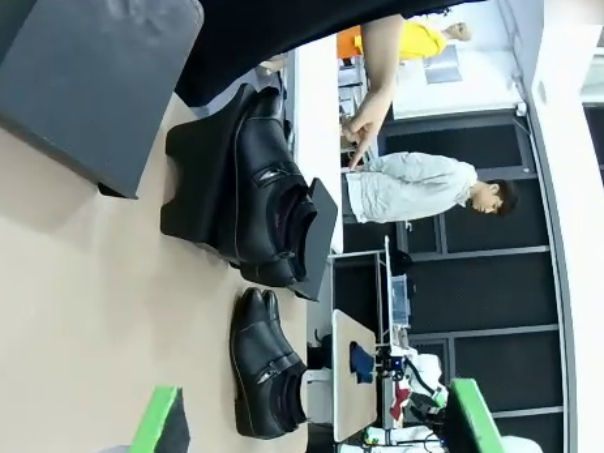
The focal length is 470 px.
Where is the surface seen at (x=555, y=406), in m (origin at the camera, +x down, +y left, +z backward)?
(1.849, -2.651, -4.207)

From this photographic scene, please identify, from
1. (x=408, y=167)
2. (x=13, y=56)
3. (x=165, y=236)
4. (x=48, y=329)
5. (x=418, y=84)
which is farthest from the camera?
(x=418, y=84)

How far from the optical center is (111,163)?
43.8 cm

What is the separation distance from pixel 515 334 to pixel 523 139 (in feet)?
7.591

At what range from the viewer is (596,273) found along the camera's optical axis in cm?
410.8

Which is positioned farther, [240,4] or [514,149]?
[514,149]

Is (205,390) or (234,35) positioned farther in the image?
(234,35)

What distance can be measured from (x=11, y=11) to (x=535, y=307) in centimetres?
522.8

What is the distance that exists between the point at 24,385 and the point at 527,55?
560.6 cm

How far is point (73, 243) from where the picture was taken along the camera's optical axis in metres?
0.455

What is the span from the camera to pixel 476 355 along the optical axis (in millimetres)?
4779

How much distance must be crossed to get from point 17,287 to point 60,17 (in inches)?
9.42

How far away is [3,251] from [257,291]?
53.0 cm

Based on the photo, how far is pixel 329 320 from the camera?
2.279m

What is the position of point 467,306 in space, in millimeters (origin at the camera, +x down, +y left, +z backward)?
(869, -1843, -4994)

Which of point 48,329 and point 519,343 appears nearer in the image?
point 48,329

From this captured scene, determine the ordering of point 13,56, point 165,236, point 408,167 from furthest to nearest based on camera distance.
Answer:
point 408,167
point 165,236
point 13,56

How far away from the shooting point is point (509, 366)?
4.574m

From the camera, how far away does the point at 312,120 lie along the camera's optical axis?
5.200 feet

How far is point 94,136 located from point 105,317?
0.664ft

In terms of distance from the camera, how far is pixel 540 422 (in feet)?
13.810

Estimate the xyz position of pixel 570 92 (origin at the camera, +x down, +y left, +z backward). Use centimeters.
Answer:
(-158.4, -302.4, -464.6)

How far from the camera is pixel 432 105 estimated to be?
220.65 inches
